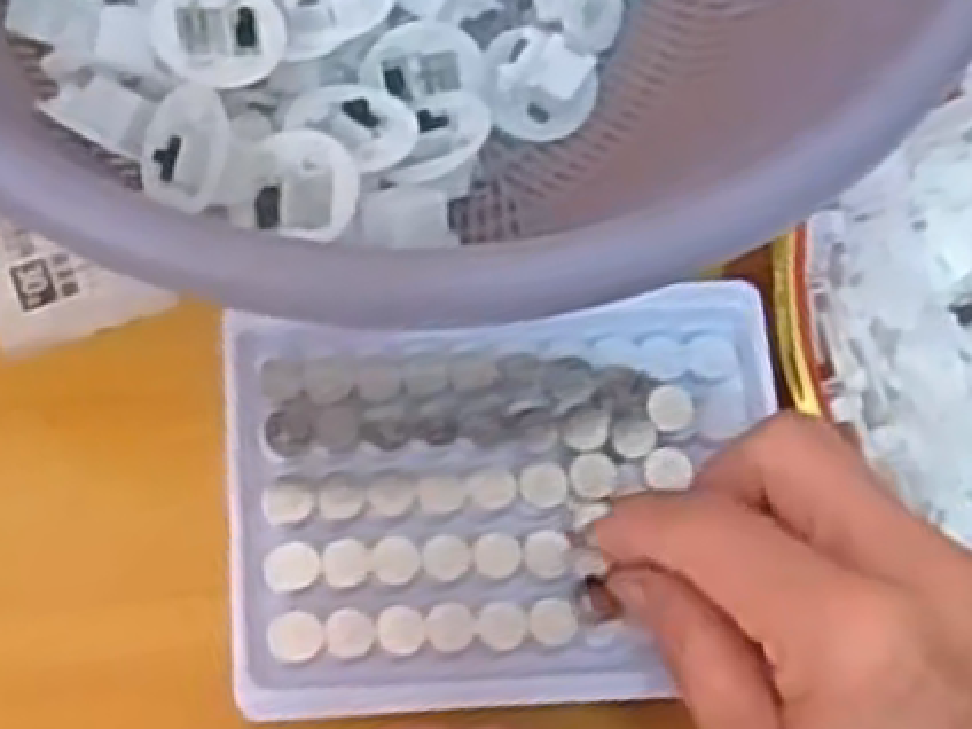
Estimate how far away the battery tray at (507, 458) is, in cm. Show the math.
Opposite edges: (226, 409), (777, 409)
True size ≈ 12.8 cm
Size in pixels = 777 - 226 = 551 px
Focal length ≈ 1600 px
Distance = focal length × true size / size in pixels = 1600 × 12.8 / 551 = 37.2 cm
